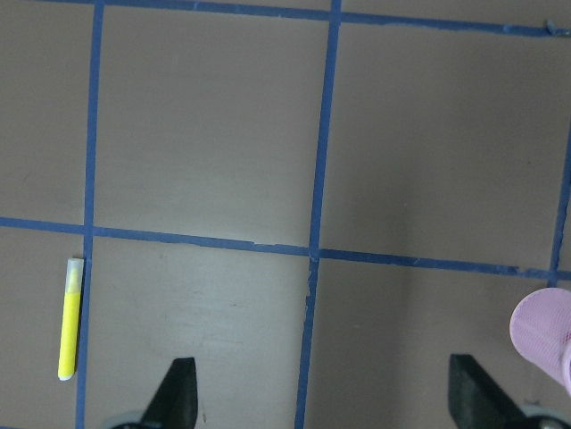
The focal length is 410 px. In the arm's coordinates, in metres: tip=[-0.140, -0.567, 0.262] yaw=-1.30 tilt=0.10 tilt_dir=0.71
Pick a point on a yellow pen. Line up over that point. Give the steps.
Yellow pen: at (72, 298)
Where the gripper would land: (312, 264)
Offset right in the image ~ -0.254 m
Offset up in the image ~ -0.033 m
Image right, in the arm's axes = (cos(yaw), sin(yaw)) = (cos(-1.30), sin(-1.30)) = (0.267, -0.964)
Image up, in the arm's axes = (-sin(yaw), cos(yaw)) = (0.964, 0.267)
Move = offset right * image right + offset up * image up = -0.254 * (0.267, -0.964) + (-0.033) * (0.964, 0.267) = (-0.100, 0.236) m
Target = tip + move = (-0.140, -0.567) + (-0.100, 0.236) = (-0.240, -0.331) m
Distance to move = sqrt((-0.100)**2 + 0.236**2) = 0.256 m
Already lined up (within 0.02 m)? 0.256 >= 0.02, so no
